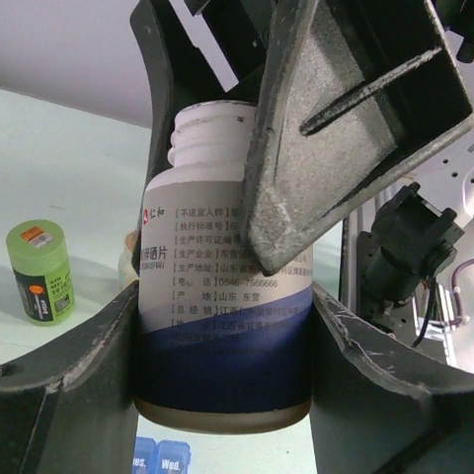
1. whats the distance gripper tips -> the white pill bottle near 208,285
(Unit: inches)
The gap is 1.9 in.
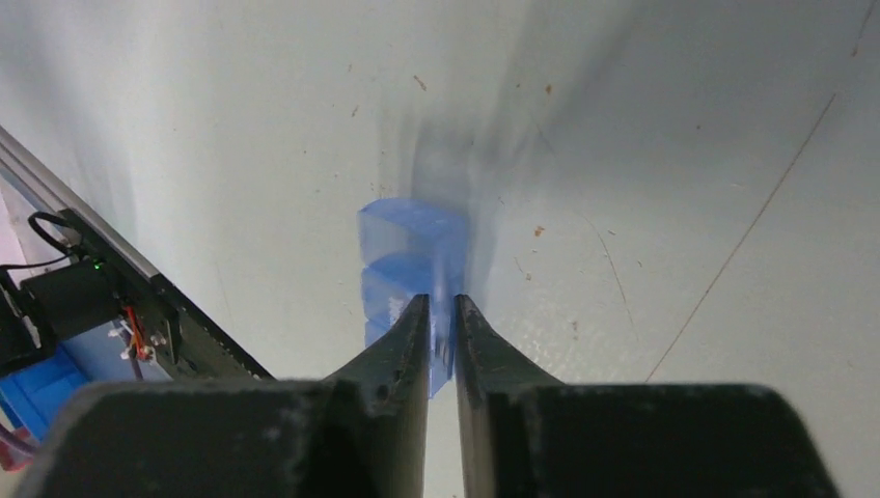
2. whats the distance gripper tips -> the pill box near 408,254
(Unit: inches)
The gap is 1.0 in.
